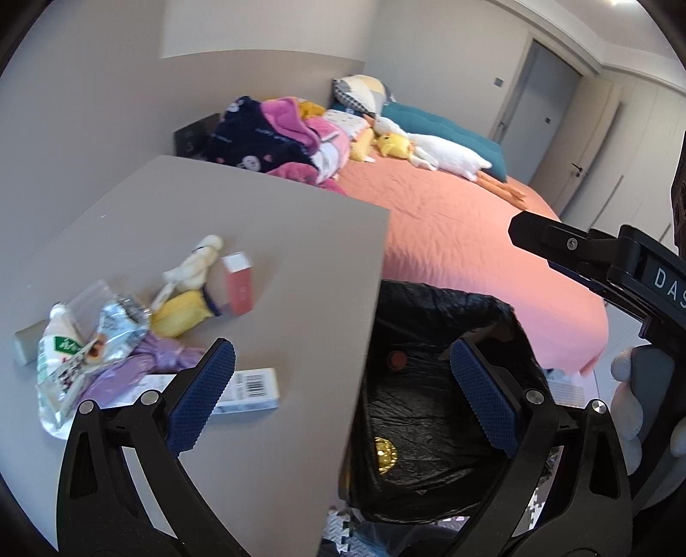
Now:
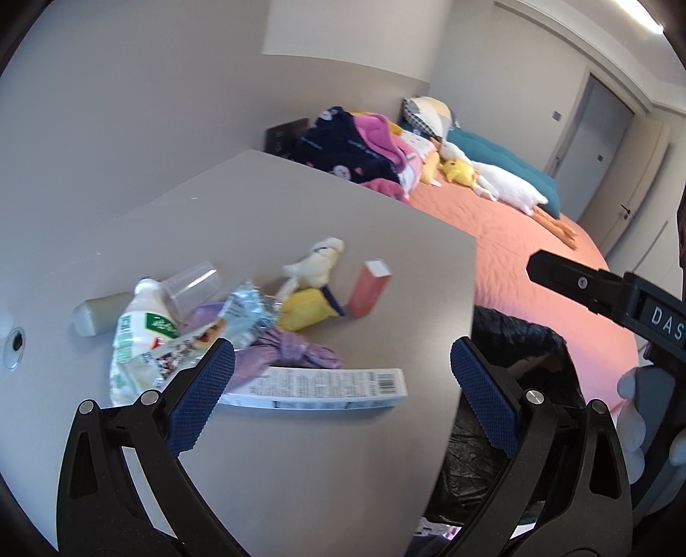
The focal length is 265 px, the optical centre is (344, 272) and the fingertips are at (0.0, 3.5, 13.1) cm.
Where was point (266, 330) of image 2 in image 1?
[142, 340]
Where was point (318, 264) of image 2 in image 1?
[190, 266]
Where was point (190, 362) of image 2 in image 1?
[81, 376]
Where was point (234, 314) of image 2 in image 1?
[111, 327]
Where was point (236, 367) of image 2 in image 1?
[115, 379]
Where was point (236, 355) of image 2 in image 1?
[116, 366]
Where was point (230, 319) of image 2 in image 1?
[109, 333]
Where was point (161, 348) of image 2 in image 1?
[62, 367]
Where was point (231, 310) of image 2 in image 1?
[106, 325]
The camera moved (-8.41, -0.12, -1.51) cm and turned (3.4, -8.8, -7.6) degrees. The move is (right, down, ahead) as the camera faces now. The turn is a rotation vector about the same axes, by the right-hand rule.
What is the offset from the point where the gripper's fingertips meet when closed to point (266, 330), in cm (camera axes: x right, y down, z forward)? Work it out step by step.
Same point in image 1: (142, 340)
Lens distortion: too large to triangulate
Estimated depth ≈ 20.2 cm
Right of the camera ≈ -6.3 cm
Down from the camera ≈ 4.7 cm
From the fingertips = (right, down, depth) − fingertips = (-6.3, 4.7, 20.2) − (0.0, 3.5, 13.1) = (-6.3, 1.2, 7.1) cm
Between the fingers? no
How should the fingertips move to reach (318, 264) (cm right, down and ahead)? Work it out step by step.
Same point in image 1: (190, 266)
Lens distortion: too large to triangulate
Estimated depth ≈ 26.4 cm
Right of the camera = (x − centre x) × depth ÷ focal length = (318 − 344) × 26.4 ÷ 265 = -2.6 cm
Down from the camera = (y − centre y) × depth ÷ focal length = (264 − 272) × 26.4 ÷ 265 = -0.8 cm
From the fingertips = (right, down, depth) − fingertips = (-2.6, -0.8, 26.4) − (0.0, 3.5, 13.1) = (-2.6, -4.3, 13.3) cm
Between the fingers? no
